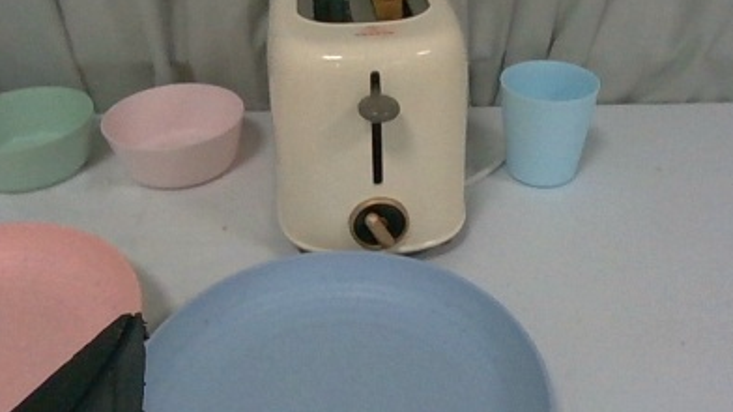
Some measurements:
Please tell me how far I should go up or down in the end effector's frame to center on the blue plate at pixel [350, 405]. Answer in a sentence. In the end effector's frame, the vertical correction needed to align with the blue plate at pixel [350, 405] is 258 mm down.
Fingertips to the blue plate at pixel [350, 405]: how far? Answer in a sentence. The Euclidean distance from the gripper fingertips to the blue plate is 333 mm.
